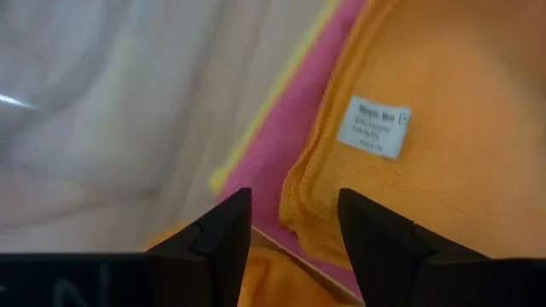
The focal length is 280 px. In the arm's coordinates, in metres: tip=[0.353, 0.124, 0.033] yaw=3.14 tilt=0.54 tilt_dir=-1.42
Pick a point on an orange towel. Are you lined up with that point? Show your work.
Orange towel: at (299, 196)
Where the gripper would land: (301, 204)
Error right in the picture ~ -0.002 m
Error up in the picture ~ 0.004 m
Picture right, in the arm's axes = (cos(yaw), sin(yaw)) = (cos(3.14), sin(3.14)) = (-1.000, 0.002)
Picture up, in the arm's axes = (-sin(yaw), cos(yaw)) = (-0.002, -1.000)
Move = error right * picture right + error up * picture up = -0.002 * (-1.000, 0.002) + 0.004 * (-0.002, -1.000) = (0.002, -0.004) m
New position = tip + move = (0.353, 0.124) + (0.002, -0.004) = (0.355, 0.120) m
Distance to move = sqrt(0.002**2 + (-0.004)**2) = 0.004 m
Lined up (within 0.02 m)? 0.004 < 0.02, so yes
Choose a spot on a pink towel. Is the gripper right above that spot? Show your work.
Pink towel: at (286, 120)
Where the gripper would land: (301, 204)
Error right in the picture ~ -0.007 m
Error up in the picture ~ 0.042 m
Picture right, in the arm's axes = (cos(yaw), sin(yaw)) = (cos(3.14), sin(3.14)) = (-1.000, 0.002)
Picture up, in the arm's axes = (-sin(yaw), cos(yaw)) = (-0.002, -1.000)
Move = error right * picture right + error up * picture up = -0.007 * (-1.000, 0.002) + 0.042 * (-0.002, -1.000) = (0.007, -0.042) m
New position = tip + move = (0.353, 0.124) + (0.007, -0.042) = (0.360, 0.082) m
Distance to move = sqrt(0.007**2 + (-0.042)**2) = 0.043 m
Lined up (within 0.02 m)? 0.043 >= 0.02, so no
